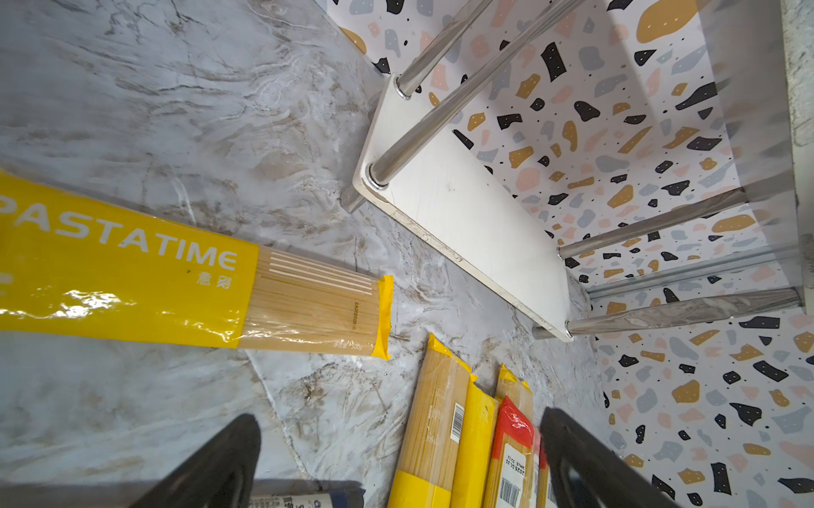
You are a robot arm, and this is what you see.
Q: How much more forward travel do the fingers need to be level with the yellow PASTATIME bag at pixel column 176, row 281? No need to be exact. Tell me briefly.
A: 12 centimetres in the pointing direction.
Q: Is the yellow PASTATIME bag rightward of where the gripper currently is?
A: no
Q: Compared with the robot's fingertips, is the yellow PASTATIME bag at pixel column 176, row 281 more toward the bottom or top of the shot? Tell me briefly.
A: The yellow PASTATIME bag at pixel column 176, row 281 is closer to the top edge than the robot's fingertips.
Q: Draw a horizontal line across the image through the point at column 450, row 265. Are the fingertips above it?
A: No.
